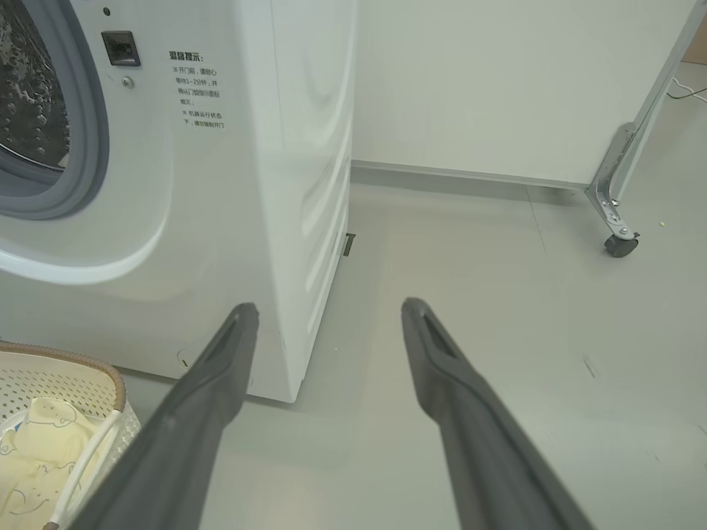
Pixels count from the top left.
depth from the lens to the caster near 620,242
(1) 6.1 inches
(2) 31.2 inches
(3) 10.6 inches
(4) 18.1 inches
2
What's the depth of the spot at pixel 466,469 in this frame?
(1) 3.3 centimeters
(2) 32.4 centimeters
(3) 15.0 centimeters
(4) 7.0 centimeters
4
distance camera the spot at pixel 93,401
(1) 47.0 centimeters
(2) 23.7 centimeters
1
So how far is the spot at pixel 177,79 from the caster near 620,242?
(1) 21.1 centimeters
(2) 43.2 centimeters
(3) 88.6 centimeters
3
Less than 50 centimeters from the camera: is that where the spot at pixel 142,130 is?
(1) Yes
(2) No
1
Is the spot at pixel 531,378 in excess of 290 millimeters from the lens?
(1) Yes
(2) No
1
